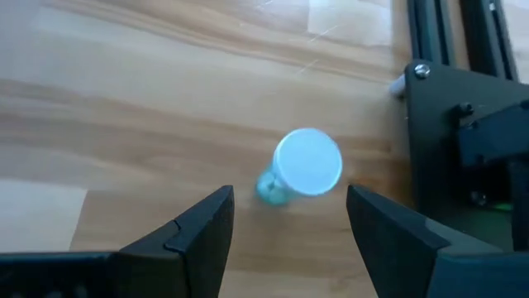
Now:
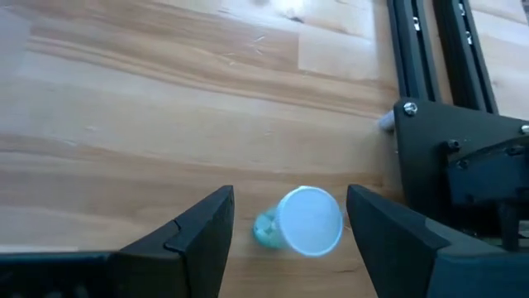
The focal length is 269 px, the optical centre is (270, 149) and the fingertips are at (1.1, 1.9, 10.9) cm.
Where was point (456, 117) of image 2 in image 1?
[471, 82]
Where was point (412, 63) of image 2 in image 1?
[427, 26]
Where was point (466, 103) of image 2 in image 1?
[484, 70]
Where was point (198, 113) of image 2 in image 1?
[207, 71]
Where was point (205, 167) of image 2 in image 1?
[211, 123]
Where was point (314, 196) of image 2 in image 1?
[314, 136]
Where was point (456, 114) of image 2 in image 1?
[472, 80]
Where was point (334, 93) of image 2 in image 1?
[344, 58]
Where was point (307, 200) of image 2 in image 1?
[307, 140]
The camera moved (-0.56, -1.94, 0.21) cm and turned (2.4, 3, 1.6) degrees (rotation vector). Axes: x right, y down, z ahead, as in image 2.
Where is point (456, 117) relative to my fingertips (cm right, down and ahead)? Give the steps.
Same point in image 1: (471, 82)
Lens distortion: small
Without the rotation = (471, 82) rotated by (-2.4, -3, -1.6) degrees = (446, 91)
Shift in y = 91 - 117 = -26 px
Pixels from centre = 91 - 149 = -58 px
Depth = (focal length * move down - pixels from centre * move ahead) / shift = (269 * (-1.94) - (-58) * 0.21) / (-26) = (-521.86 - (-12.18)) / (-26) = -509.68 / (-26) = 19.6 cm
Right of the camera: about 13.7 cm
Down from the camera: about -2.4 cm
Offset = (right, down, depth) - fingertips = (13.7, -2.4, 19.6) - (1.1, 1.9, 10.9) = (12.6, -4.3, 8.7) cm
Would the fingertips close on that exact spot? no
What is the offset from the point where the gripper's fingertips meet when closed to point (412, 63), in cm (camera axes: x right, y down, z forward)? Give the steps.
Same point in image 1: (427, 26)
Lens distortion: small
Without the rotation = (427, 26) rotated by (-2.4, -3, -1.6) degrees = (403, 39)
Shift in y = 39 - 63 = -24 px
Pixels from centre = 39 - 149 = -110 px
Depth = (focal length * move down - pixels from centre * move ahead) / shift = (269 * (-1.94) - (-110) * 0.21) / (-24) = (-521.86 - (-23.1)) / (-24) = -498.76 / (-24) = 20.8 cm
Right of the camera = (x - centre x) * depth / focal length = (412 - 270) * 20.8 / 269 = 11.0 cm
Down from the camera = (y - centre y) * depth / focal length = (63 - 149) * 20.8 / 269 = -6.6 cm
Offset = (right, down, depth) - fingertips = (11.0, -6.6, 20.8) - (1.1, 1.9, 10.9) = (9.9, -8.5, 9.9) cm
Would the fingertips close on that exact spot? no
